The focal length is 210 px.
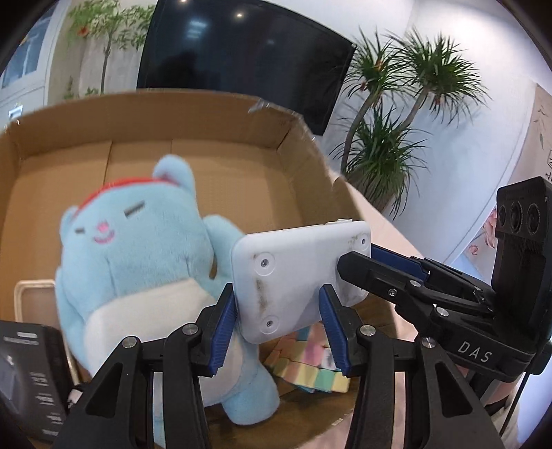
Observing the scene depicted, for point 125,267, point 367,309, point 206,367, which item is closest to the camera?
point 206,367

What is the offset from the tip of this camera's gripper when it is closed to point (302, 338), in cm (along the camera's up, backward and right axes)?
(-5.2, -3.0, 2.2)

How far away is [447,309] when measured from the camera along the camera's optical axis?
7.2 cm

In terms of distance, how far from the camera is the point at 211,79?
75.2 cm

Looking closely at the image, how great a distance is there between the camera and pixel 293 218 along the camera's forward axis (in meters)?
0.276

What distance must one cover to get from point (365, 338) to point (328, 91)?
1.357 metres

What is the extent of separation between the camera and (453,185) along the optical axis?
1174 mm

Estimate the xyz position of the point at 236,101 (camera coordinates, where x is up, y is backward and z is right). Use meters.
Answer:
(0.168, -0.231, -0.049)

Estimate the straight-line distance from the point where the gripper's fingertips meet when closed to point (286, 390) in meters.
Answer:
0.120

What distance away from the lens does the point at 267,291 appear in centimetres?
11.2

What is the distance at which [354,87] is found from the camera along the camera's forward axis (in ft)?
3.623

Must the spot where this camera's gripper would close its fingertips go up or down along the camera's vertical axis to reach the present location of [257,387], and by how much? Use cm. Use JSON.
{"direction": "down", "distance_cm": 7.1}

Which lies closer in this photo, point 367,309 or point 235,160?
point 367,309

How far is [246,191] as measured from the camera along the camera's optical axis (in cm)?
26.5

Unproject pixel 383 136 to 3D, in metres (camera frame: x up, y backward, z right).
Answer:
(0.603, -1.113, 0.674)

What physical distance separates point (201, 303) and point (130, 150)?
227 mm

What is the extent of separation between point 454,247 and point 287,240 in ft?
6.097

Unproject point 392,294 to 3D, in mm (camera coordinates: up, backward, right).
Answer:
(-32, -98, 62)

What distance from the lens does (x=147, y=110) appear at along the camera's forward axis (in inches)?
7.37

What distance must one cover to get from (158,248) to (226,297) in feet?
0.161

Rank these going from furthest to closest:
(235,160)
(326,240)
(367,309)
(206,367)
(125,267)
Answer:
(235,160) → (367,309) → (326,240) → (125,267) → (206,367)

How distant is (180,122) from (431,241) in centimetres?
184.7

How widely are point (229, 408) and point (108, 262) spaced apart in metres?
0.119

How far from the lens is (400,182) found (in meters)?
1.283

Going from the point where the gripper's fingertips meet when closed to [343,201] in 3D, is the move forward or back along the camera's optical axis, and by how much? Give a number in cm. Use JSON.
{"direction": "forward", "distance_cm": 8.7}

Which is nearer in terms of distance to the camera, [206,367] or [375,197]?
[206,367]
